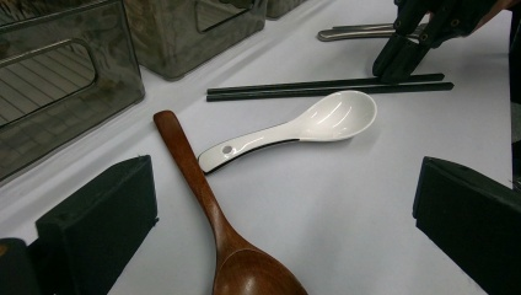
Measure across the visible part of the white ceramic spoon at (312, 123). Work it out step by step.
Physical span: about 13.3 cm
Edge pixels: (198, 156), (376, 105)
Span in pixels = sqrt((376 - 198)^2 + (156 - 105)^2) = 185 px
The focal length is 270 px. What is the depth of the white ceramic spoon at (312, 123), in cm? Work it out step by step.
Distance = focal length * physical span / span in pixels = 270 * 13.3 / 185 = 19.4 cm
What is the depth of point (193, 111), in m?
0.209
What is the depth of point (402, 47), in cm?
23.6
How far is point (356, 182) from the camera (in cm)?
17.7
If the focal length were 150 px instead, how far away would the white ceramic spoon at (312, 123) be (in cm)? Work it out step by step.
Distance = focal length * physical span / span in pixels = 150 * 13.3 / 185 = 10.8 cm
